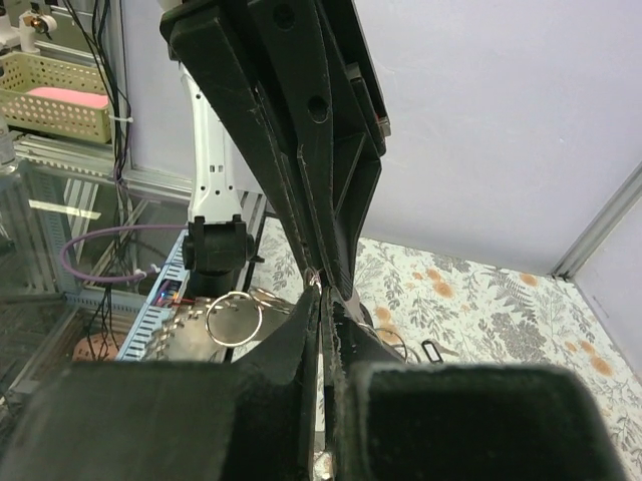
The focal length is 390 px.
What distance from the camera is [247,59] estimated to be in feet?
0.48

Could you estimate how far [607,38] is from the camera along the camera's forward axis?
639mm

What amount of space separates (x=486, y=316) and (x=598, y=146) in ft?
1.31

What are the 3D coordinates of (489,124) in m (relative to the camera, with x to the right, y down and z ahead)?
(0.309, -0.227, 0.734)

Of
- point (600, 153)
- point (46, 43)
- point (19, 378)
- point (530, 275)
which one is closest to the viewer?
point (19, 378)

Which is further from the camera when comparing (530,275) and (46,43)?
(46,43)

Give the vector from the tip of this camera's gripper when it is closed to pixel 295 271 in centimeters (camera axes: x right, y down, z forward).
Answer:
(-5.0, 2.7, 54.3)

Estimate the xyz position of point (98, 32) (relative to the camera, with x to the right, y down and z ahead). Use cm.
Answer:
(-36.6, -34.5, 62.9)

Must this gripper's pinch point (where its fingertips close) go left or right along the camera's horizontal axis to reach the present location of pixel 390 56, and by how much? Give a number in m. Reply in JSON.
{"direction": "right", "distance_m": 0.114}

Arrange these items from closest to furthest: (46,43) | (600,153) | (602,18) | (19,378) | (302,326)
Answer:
(302,326) → (19,378) → (602,18) → (600,153) → (46,43)

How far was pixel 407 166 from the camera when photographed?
794 mm

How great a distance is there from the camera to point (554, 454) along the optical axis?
0.03 m

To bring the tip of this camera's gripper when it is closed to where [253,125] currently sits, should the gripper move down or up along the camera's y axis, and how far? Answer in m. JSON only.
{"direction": "up", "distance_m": 0.066}

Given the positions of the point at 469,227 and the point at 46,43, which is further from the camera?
the point at 46,43

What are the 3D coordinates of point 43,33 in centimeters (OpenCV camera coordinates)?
(-77.1, -58.1, 106.6)

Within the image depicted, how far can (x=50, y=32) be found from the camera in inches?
42.32

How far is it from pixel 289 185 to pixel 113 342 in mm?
471

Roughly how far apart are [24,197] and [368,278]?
62.7cm

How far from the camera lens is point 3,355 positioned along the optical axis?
0.46 m

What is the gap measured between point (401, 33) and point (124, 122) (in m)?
0.52

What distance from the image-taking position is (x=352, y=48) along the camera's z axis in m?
0.17

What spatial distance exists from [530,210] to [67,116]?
1.00 m

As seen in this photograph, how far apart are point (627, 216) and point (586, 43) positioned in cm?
37.7

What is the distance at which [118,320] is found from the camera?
53.9cm

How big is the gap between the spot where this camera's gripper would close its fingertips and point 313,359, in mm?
69

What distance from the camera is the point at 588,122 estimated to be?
725 mm

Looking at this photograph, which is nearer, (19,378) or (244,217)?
(19,378)
